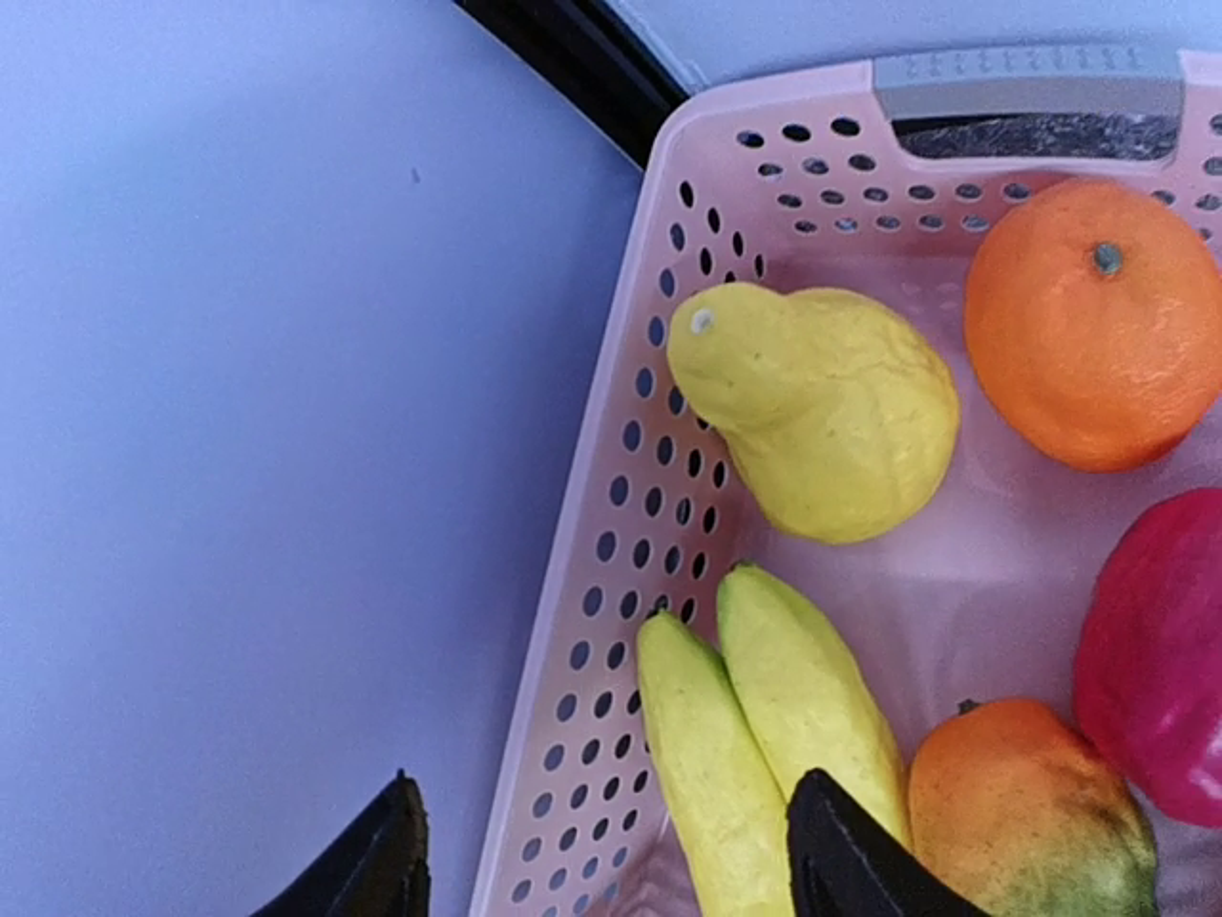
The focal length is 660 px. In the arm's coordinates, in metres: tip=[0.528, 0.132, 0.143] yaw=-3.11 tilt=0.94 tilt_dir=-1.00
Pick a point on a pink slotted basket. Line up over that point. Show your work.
Pink slotted basket: pixel (783, 182)
Where the gripper would land: (782, 753)
Error right in the picture: about 0.025 m
Error up in the picture: about 0.163 m
Picture right, in the arm's axes = (cos(yaw), sin(yaw)) = (cos(-3.11), sin(-3.11)) = (-1.000, -0.032)
Picture up, in the arm's axes = (-sin(yaw), cos(yaw)) = (0.032, -1.000)
Move = error right * picture right + error up * picture up = 0.025 * (-1.000, -0.032) + 0.163 * (0.032, -1.000) = (-0.020, -0.164) m
Target = tip + move = (0.528, 0.132) + (-0.020, -0.164) = (0.508, -0.032) m
Length of the move = sqrt((-0.020)^2 + (-0.164)^2) = 0.165 m
Lined up before moving (within 0.02 m)? 0.165 >= 0.02, so no
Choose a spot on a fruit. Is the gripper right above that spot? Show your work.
Fruit: pixel (1093, 300)
Where the gripper would land: (782, 753)
Error right in the picture: about 0.095 m
Error up in the picture: about 0.087 m
Picture right, in the arm's axes = (cos(yaw), sin(yaw)) = (cos(-3.11), sin(-3.11)) = (-1.000, -0.032)
Picture up, in the arm's axes = (-sin(yaw), cos(yaw)) = (0.032, -1.000)
Move = error right * picture right + error up * picture up = 0.095 * (-1.000, -0.032) + 0.087 * (0.032, -1.000) = (-0.092, -0.090) m
Target = tip + move = (0.528, 0.132) + (-0.092, -0.090) = (0.436, 0.042) m
Length of the move = sqrt((-0.092)^2 + (-0.090)^2) = 0.129 m
Lined up (within 0.02 m)? 0.129 >= 0.02, so no
